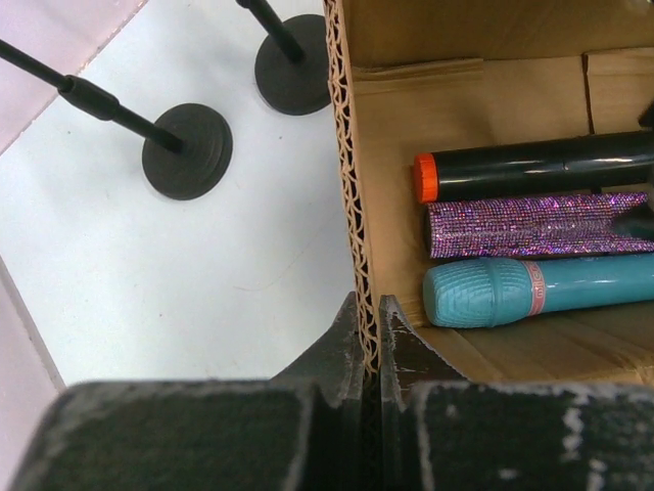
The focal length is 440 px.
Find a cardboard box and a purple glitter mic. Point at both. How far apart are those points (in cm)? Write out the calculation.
Cardboard box: pixel (462, 74), depth ≈ 30.7 cm
Purple glitter mic: pixel (544, 225), depth ≈ 27.6 cm
Gap across the image ≈ 11.7 cm
Depth gap = 30.7 - 27.6 = 3.1 cm
Straight-line distance = √(gap across the image² + depth gap²) = √(11.7² + 3.1²) = 12.1 cm
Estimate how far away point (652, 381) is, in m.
0.191
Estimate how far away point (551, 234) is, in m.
0.277
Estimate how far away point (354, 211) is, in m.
0.119
